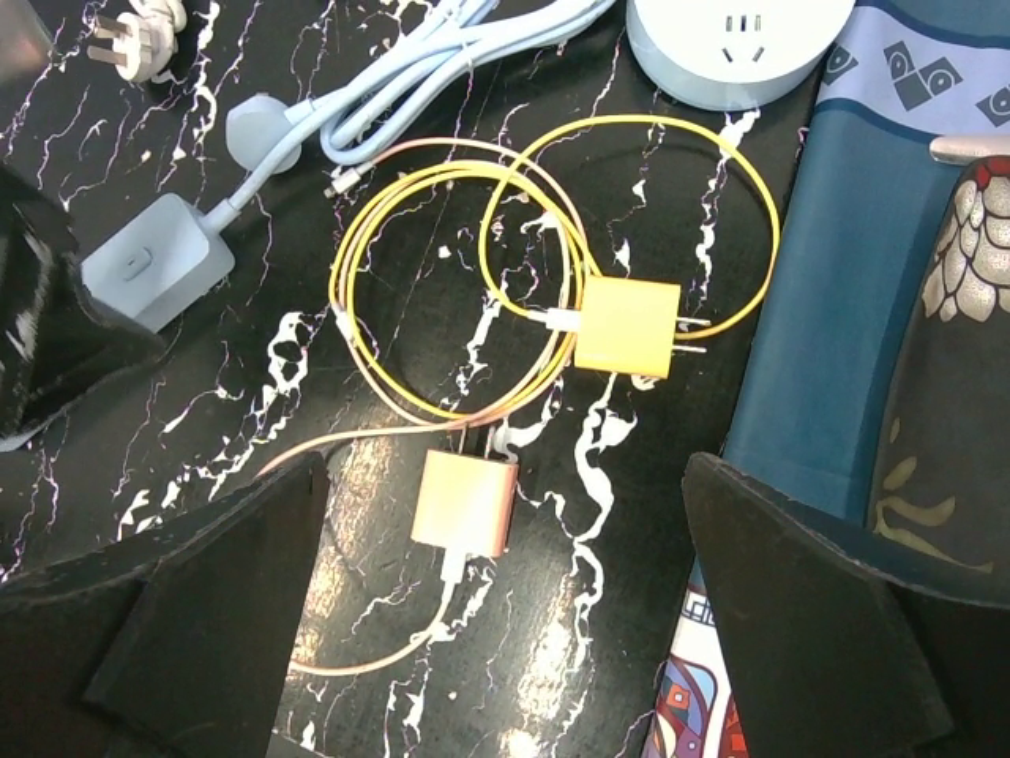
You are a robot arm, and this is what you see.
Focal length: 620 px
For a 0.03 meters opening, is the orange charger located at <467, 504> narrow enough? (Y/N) N
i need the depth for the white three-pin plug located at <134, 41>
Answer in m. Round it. Roughly 0.33 meters from the viewpoint.
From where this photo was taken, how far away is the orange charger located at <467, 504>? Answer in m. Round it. Looks like 0.28 meters.
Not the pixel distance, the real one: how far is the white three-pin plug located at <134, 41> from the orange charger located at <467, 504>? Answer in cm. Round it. Best guess: 30 centimeters.
